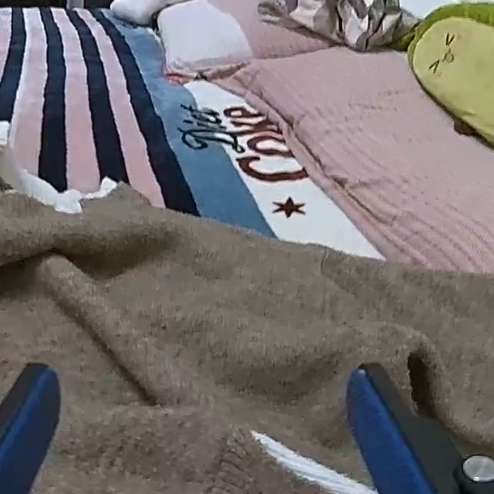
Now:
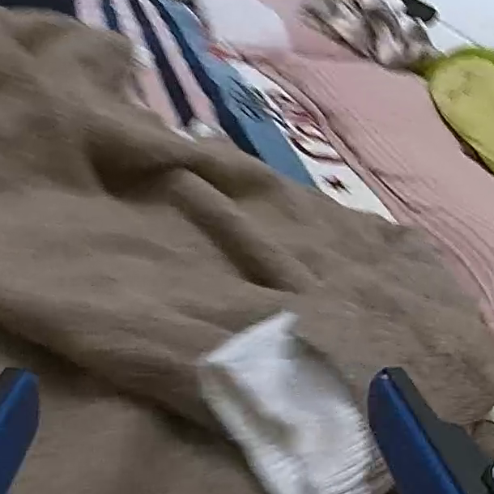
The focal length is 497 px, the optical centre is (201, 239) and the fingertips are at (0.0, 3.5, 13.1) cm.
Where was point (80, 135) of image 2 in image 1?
out of view
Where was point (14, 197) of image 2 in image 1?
out of view
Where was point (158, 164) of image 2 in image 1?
[18, 259]
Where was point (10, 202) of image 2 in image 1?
out of view
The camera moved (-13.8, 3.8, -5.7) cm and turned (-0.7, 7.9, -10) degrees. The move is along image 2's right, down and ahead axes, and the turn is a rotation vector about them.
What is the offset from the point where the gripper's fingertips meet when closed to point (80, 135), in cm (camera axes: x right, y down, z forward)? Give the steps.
In image 1: out of view, so can't triangulate
Depth ≈ 31.6 cm
Right of the camera ≈ -7.9 cm
Down from the camera ≈ -6.8 cm
Offset = (right, down, depth) - fingertips = (-7.9, -6.8, 31.6) - (0.0, 3.5, 13.1) = (-7.9, -10.3, 18.5) cm
Would closing now pinch that exact spot? no
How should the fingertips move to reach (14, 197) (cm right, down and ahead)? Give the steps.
In image 1: out of view, so can't triangulate
Depth ≈ 28.1 cm
Right of the camera ≈ -11.1 cm
Down from the camera ≈ -2.5 cm
Offset = (right, down, depth) - fingertips = (-11.1, -2.5, 28.1) - (0.0, 3.5, 13.1) = (-11.1, -6.0, 15.0) cm
Would closing now pinch that exact spot? no
